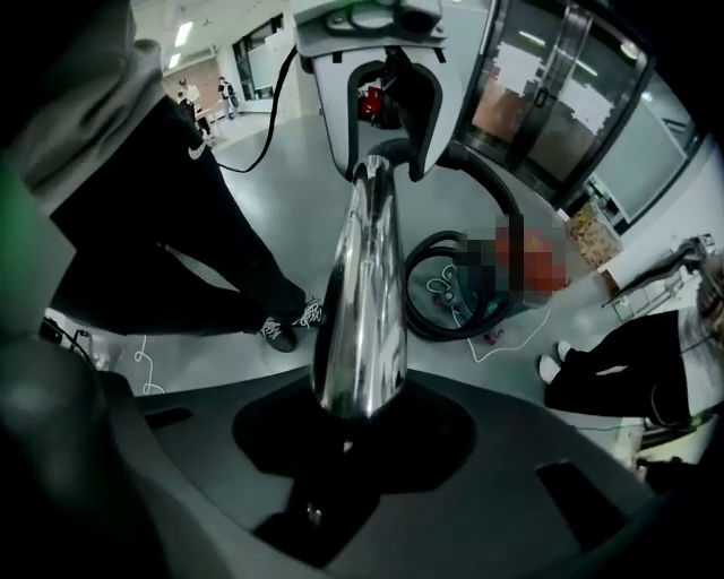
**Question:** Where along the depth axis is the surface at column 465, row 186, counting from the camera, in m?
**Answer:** 1.256m

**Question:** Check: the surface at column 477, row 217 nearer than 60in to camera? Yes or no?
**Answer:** Yes

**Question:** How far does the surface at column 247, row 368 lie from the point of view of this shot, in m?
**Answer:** 0.615m

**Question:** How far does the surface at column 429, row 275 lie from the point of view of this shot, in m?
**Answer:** 0.844m

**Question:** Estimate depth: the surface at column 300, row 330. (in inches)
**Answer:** 27.6in

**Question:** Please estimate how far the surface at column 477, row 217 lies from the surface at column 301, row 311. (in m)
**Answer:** 1.347m

